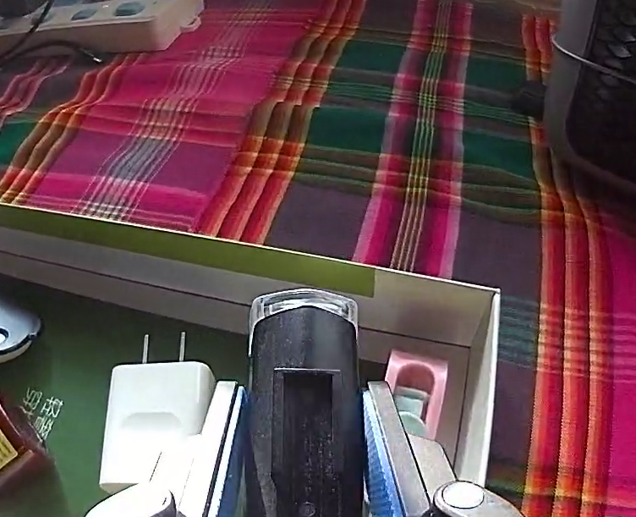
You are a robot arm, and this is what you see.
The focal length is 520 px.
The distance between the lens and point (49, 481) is 14.7 cm.
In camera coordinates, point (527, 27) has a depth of 32.3 cm.
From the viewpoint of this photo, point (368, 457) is 10.0 cm away.
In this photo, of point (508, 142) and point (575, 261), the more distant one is point (508, 142).
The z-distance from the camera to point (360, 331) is 17.6 cm.
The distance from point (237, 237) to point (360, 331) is 6.9 cm.
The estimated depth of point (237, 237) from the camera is 21.3 cm.
